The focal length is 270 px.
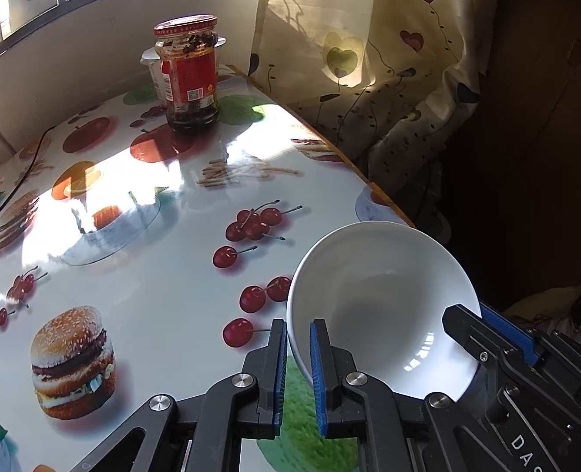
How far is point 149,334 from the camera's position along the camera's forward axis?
154mm

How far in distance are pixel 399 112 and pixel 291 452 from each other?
1.611 ft

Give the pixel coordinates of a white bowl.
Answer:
[384,307]

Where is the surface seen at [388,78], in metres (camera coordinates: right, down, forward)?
(0.160, -0.267, 0.372)

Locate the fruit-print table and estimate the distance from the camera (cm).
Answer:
(145, 272), 17.9 cm

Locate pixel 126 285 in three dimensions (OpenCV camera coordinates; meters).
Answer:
(-0.123, 0.034, 0.172)

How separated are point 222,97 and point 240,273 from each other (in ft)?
0.906

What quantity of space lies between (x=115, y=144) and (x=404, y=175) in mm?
461

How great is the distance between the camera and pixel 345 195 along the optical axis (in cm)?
23.8

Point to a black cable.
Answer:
(26,175)

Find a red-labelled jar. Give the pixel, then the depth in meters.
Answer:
(191,77), 0.224 meters

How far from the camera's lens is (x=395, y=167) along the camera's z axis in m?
0.432

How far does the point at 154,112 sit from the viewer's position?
311mm

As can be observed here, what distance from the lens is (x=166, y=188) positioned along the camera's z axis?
8.99 inches

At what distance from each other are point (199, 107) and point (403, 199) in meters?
0.452

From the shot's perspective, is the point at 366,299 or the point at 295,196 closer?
the point at 366,299

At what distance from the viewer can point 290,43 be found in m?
0.350

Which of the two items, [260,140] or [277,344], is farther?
[260,140]

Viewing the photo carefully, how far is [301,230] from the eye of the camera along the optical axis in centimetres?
21.2

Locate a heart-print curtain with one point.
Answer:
(384, 77)

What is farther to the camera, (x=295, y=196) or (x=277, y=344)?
(x=295, y=196)

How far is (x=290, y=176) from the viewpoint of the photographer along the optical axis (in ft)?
0.810
